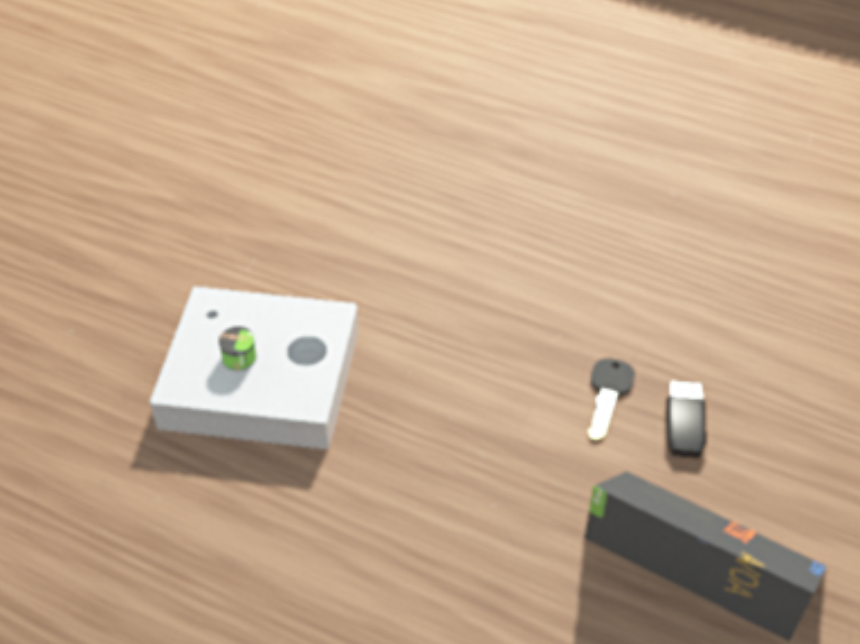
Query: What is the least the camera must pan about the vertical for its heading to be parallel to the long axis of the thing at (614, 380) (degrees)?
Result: 18
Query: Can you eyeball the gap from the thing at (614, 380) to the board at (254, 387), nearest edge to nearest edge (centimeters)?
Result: 12
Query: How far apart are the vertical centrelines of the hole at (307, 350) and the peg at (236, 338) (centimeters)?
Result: 3
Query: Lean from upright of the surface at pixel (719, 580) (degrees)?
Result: 0
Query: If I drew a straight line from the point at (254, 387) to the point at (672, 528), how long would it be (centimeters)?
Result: 20
